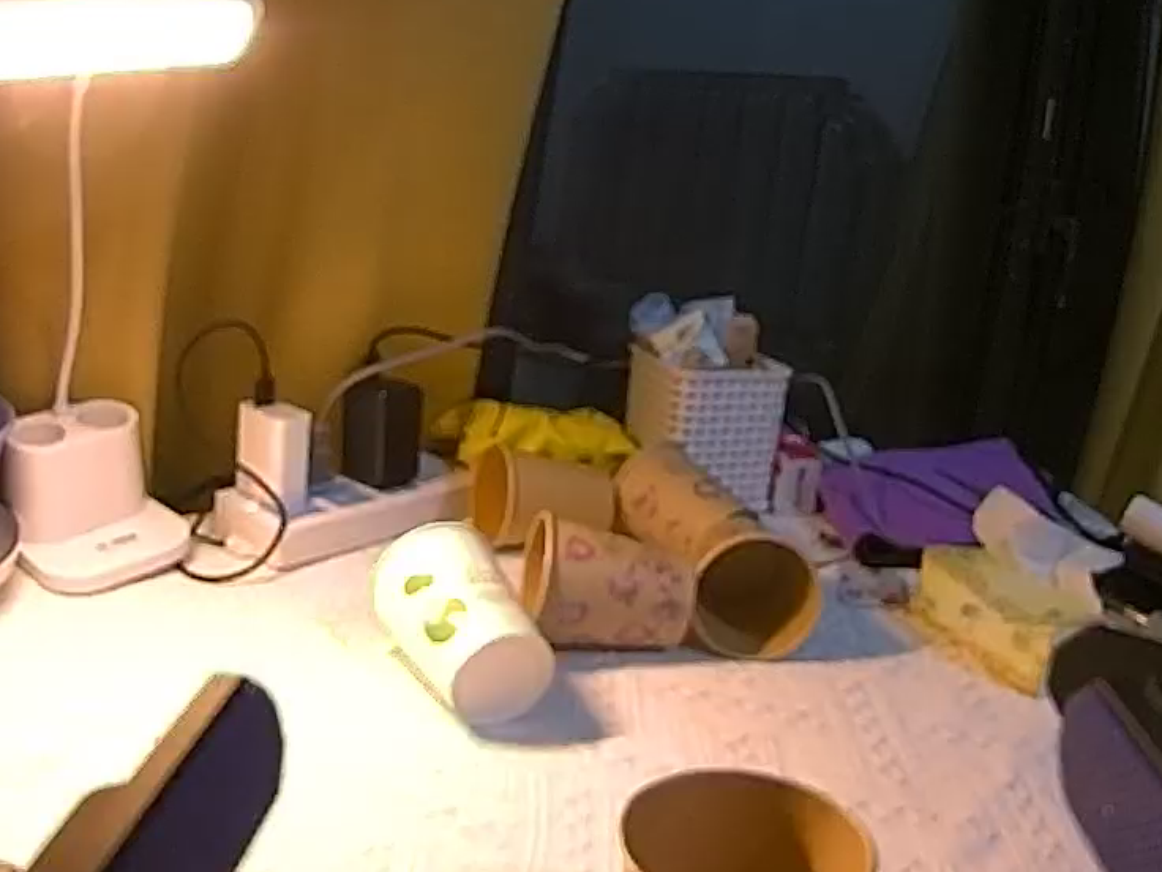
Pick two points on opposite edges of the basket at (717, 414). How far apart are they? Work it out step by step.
True size ≈ 11.9 cm
Edge pixels: (627, 412), (779, 437)
Size in the image = √((779 − 627)² + (437 − 412)²) = 154 px
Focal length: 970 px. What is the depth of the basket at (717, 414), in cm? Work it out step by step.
Distance = focal length × true size ÷ size in the image = 970 × 11.9 ÷ 154 = 75.0 cm
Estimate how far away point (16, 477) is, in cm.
44.6
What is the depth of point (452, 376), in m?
0.675
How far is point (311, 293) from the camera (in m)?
0.586
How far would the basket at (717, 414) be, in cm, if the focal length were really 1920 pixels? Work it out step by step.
Distance = focal length × true size ÷ size in the image = 1920 × 11.9 ÷ 154 = 148.4 cm
